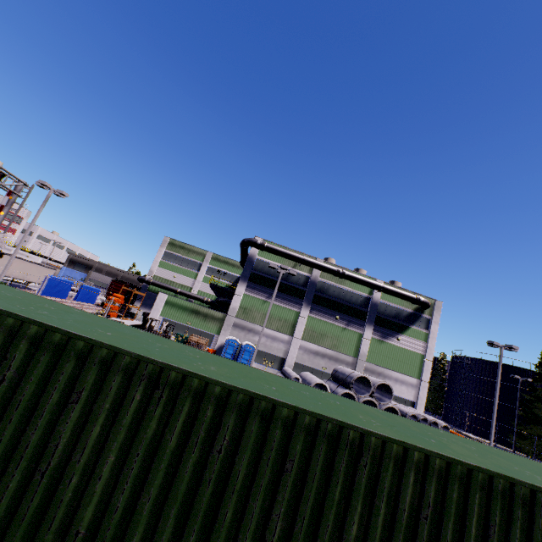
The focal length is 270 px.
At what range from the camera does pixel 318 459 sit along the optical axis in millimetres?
2787

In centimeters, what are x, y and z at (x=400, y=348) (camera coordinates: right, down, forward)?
(1562, 931, 3256)

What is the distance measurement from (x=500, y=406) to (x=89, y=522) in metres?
58.4

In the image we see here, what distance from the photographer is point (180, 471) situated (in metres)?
2.64

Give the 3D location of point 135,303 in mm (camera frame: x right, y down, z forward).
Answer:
(-22508, 5433, 45156)

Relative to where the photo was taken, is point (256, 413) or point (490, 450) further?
point (490, 450)

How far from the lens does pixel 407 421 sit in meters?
4.68

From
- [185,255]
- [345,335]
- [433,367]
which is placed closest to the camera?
[345,335]

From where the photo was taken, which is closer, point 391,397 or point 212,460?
point 212,460

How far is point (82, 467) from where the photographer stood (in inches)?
102

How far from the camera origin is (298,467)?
278cm

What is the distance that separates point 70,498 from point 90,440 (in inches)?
19.7

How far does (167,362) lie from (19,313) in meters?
1.59

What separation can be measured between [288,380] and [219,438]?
2.18 meters

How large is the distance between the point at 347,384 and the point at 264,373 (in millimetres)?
23846

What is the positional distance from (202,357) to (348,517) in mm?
2530

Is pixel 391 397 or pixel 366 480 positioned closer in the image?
pixel 366 480

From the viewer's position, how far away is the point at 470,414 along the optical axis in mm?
45312

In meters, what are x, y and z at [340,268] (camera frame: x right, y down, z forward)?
(8.19, -0.35, 32.16)

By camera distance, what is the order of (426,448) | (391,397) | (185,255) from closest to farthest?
(426,448)
(391,397)
(185,255)

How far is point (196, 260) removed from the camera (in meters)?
48.0

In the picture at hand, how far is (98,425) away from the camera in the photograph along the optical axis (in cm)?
266

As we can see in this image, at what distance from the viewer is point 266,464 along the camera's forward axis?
8.95 feet
